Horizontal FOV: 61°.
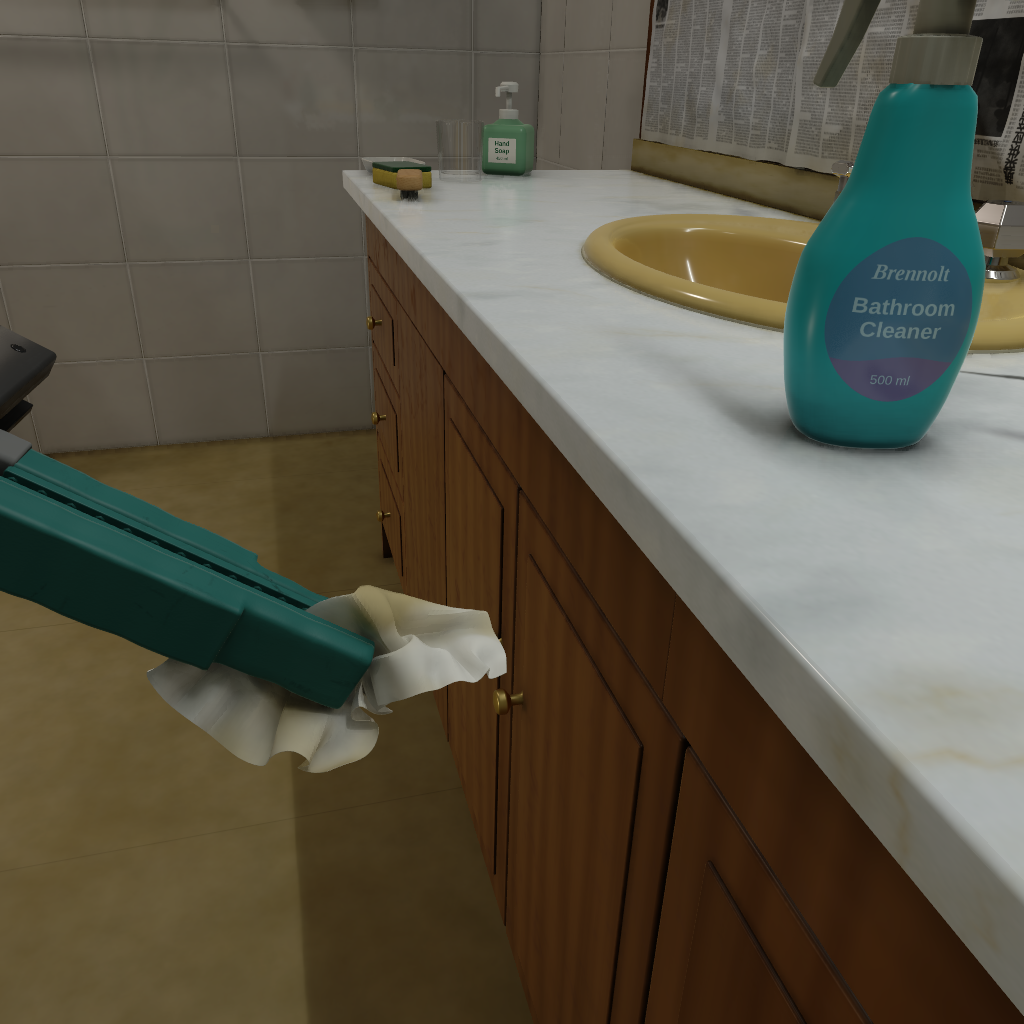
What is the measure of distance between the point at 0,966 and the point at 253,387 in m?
1.677

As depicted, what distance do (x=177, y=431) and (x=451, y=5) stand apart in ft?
4.391

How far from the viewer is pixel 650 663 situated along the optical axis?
1.594ft

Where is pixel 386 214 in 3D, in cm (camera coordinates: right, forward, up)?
(-15.9, 109.1, 37.7)

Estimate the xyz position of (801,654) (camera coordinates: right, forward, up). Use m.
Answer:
(0.093, 0.275, -0.046)

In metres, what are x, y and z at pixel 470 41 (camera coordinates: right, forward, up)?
(-0.106, 2.195, 1.200)

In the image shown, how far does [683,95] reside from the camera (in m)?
1.463

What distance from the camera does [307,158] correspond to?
2.215 metres

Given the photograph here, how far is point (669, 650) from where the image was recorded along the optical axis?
459 millimetres

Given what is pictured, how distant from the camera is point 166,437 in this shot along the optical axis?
2.436 metres

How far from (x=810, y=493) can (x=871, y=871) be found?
15.6cm

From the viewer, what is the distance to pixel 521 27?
7.257 ft

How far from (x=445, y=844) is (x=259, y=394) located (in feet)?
5.282

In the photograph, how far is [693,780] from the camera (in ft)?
1.463

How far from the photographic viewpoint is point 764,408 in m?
0.479

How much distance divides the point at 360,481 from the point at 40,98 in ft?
3.797

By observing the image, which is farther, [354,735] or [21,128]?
[21,128]

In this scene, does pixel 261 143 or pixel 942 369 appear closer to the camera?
pixel 942 369

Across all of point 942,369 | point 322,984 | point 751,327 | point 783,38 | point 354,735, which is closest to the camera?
point 354,735

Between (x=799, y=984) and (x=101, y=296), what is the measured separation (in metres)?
2.337

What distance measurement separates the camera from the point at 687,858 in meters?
0.463

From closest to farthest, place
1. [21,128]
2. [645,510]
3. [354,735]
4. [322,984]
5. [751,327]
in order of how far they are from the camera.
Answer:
[354,735], [645,510], [751,327], [322,984], [21,128]

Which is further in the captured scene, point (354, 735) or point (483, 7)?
point (483, 7)
